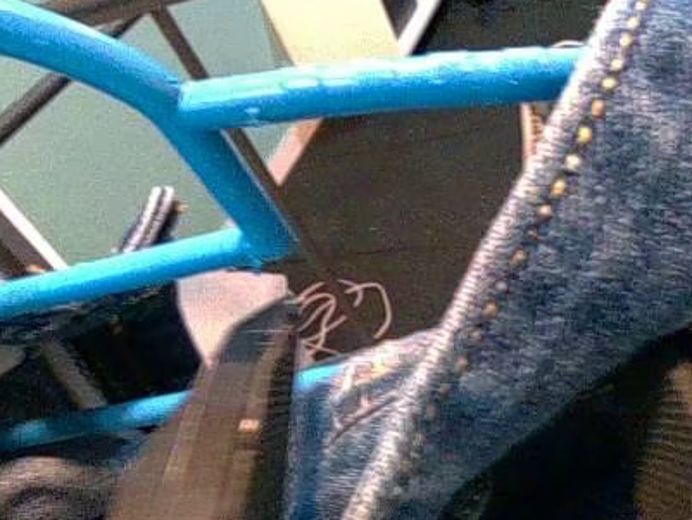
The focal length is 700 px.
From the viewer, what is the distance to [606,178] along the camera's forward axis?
0.070 meters

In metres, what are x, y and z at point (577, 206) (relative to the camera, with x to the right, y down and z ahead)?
(0.024, -0.005, 0.070)

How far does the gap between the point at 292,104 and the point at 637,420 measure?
0.182ft

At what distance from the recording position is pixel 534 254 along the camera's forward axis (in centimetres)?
7.2

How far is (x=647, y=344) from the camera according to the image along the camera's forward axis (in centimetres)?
8.0

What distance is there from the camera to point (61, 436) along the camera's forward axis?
0.151 m

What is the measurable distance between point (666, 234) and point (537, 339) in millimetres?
18

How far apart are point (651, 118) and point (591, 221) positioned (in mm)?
12

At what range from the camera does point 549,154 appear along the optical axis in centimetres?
7.0

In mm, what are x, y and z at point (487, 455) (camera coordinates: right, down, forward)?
(17, 23, 82)

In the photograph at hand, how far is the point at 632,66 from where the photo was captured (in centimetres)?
6.8

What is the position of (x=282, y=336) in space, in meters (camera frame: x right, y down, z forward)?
(-0.007, 0.009, 0.085)

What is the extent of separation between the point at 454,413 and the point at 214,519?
1.07 inches

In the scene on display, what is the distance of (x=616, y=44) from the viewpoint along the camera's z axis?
2.72 inches

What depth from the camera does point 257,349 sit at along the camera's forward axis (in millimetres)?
85

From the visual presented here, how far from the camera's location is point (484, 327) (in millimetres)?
74
